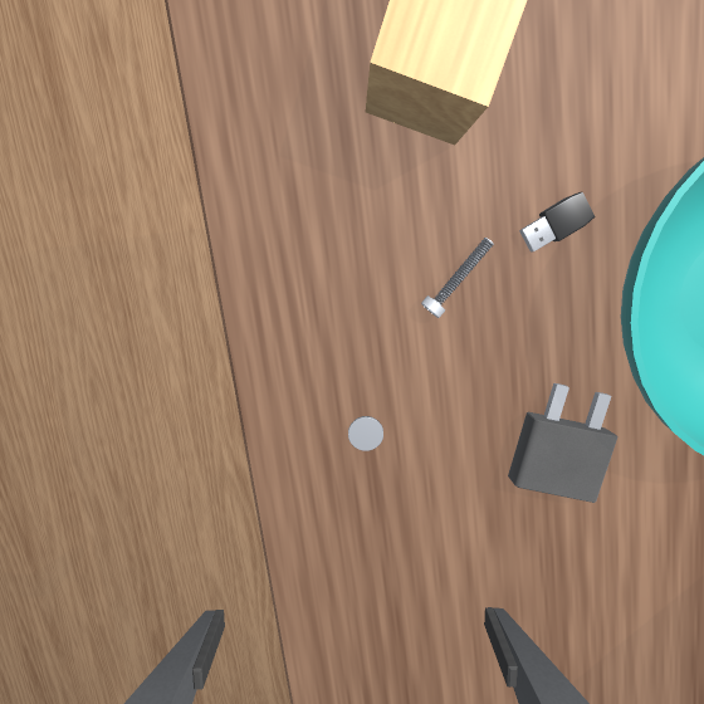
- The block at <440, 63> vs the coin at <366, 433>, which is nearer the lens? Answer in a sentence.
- Between the coin at <366, 433> and the block at <440, 63>, the nearer to the camera turns out to be the block.
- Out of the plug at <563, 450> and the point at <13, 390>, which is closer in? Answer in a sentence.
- Of the point at <13, 390> and the plug at <563, 450>, the one nearer the lens is the plug at <563, 450>.
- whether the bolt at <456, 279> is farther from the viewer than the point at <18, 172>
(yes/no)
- No.
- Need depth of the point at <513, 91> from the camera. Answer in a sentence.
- The point at <513, 91> lies at roughly 8 in from the camera.
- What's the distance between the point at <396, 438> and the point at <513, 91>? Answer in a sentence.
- The point at <396, 438> and the point at <513, 91> sit about 7 in from each other.
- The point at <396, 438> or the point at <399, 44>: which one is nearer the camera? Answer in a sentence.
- Between the point at <396, 438> and the point at <399, 44>, the lens is nearest to the point at <399, 44>.
